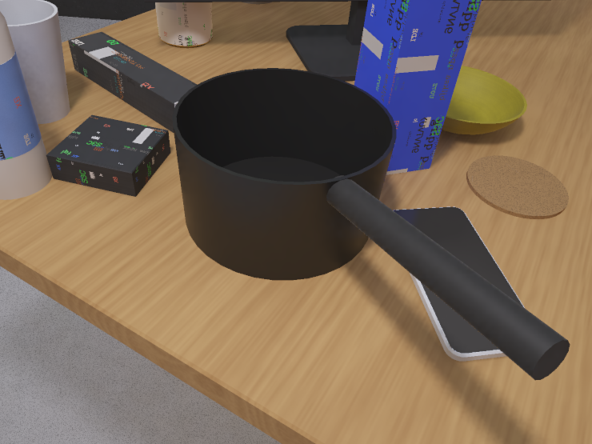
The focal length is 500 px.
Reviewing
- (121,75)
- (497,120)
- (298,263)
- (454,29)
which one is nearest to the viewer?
(298,263)

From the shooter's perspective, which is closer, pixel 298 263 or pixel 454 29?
pixel 298 263

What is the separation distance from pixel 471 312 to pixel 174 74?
429mm

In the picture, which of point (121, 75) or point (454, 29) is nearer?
point (454, 29)

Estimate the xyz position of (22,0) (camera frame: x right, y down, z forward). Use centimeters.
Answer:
(-26.8, -21.7, 49.5)

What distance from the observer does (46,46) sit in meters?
0.47

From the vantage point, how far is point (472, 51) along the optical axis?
0.76 meters

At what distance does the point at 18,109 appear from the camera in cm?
39.5

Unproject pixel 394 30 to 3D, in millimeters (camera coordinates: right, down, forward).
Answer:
(81, -157, 411)

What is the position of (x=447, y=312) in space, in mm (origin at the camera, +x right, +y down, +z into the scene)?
(111, 66, 363)

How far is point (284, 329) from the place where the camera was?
0.35 meters

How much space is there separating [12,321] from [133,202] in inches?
42.98

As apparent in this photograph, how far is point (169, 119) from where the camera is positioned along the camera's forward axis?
1.705 ft

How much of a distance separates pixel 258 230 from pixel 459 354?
16.1 centimetres

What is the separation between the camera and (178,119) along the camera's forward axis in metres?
0.38

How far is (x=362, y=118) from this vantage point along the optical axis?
0.44 metres

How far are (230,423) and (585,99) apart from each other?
958mm

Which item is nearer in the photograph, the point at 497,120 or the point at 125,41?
the point at 497,120

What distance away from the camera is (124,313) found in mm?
352

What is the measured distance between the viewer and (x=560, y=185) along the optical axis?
50.4 cm

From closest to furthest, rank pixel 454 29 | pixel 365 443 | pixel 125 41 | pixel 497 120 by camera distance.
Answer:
pixel 365 443 < pixel 454 29 < pixel 497 120 < pixel 125 41

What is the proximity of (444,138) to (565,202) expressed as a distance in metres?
0.15

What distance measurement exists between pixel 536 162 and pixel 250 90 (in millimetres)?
319
